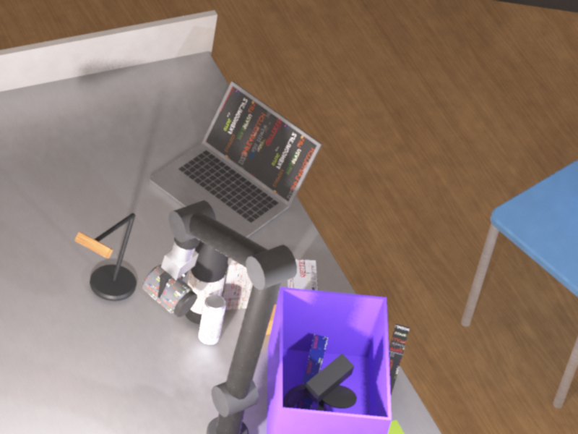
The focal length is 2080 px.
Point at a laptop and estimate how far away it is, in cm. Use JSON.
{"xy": [243, 164], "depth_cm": 556.5}
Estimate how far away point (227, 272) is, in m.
5.13
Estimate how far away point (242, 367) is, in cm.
469.7
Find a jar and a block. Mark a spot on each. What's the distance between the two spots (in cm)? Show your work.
Jar: at (172, 293), depth ≈ 491.2 cm
Block: at (329, 378), depth ≈ 484.0 cm
Offset in the image plane ≈ 41.8 cm
Depth offset = 491.2 - 484.0 = 7.2 cm
Total distance = √(offset in the image plane² + depth offset²) = √(41.8² + 7.2²) = 42.4 cm
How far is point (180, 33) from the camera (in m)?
5.81
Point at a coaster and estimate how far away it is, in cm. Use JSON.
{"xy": [340, 398], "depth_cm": 489.4}
